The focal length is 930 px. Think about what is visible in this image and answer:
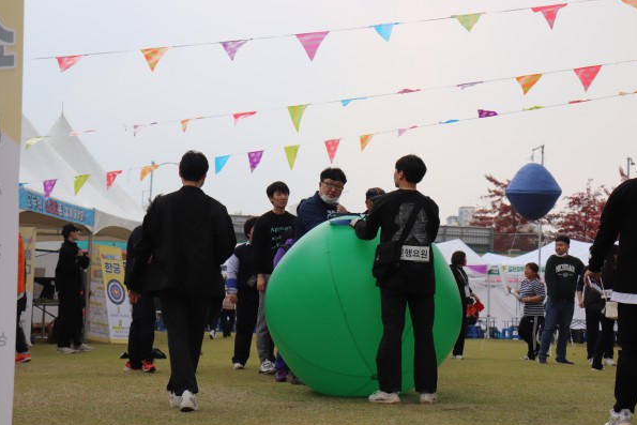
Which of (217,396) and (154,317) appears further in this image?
(154,317)

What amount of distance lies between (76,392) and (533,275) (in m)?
10.0

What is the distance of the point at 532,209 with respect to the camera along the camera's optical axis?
23.2 m

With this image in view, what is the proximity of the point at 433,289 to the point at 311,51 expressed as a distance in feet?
17.4

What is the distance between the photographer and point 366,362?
7.23 meters

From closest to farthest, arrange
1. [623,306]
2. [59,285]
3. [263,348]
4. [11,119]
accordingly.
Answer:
1. [11,119]
2. [623,306]
3. [263,348]
4. [59,285]

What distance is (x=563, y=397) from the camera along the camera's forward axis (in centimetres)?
813

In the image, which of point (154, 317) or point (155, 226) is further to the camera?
point (154, 317)

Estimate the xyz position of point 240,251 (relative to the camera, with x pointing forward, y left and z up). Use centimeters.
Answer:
(1151, 97, -48)

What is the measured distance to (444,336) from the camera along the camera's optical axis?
7.61 meters

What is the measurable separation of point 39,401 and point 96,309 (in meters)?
11.4

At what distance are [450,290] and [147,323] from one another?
13.8 ft

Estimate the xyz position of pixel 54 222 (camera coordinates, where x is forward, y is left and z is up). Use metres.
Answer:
(17.53, 5.01, -0.18)

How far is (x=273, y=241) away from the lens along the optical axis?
32.2 feet

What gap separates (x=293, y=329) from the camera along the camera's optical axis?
7.40 m

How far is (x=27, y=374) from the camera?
33.1ft

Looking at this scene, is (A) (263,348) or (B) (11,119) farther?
(A) (263,348)

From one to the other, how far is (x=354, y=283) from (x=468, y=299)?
9097 millimetres

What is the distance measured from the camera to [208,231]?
686 centimetres

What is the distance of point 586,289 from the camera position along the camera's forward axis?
14.2 meters

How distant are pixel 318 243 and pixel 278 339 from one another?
0.89 metres

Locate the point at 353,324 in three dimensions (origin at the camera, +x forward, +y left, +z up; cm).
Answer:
(717, -27, -87)

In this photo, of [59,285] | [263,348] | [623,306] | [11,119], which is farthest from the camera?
[59,285]
